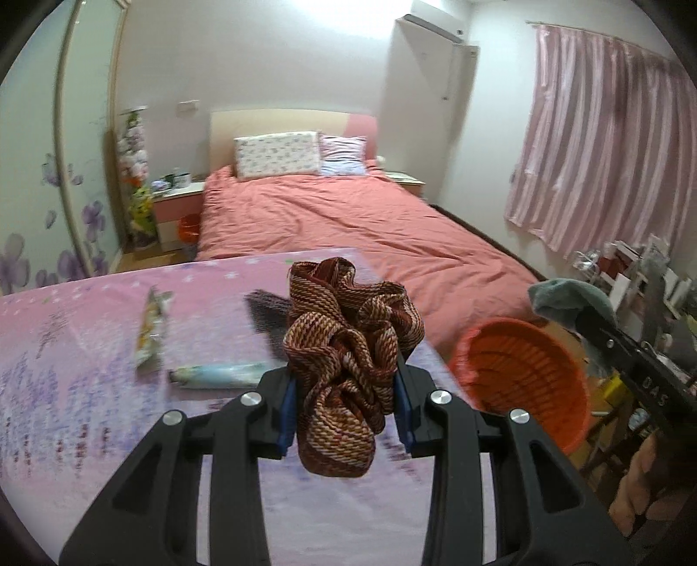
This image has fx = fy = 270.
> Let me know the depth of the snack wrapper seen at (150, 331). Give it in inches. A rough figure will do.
about 11 in
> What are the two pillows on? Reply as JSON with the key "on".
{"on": "the bed"}
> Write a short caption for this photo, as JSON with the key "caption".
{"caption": "A gripper holding up a patterned cloth in a bedroom"}
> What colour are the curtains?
The curtains are pink.
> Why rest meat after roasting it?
Resting lets the juices settle back through the meat, so less runs out when it is carved.
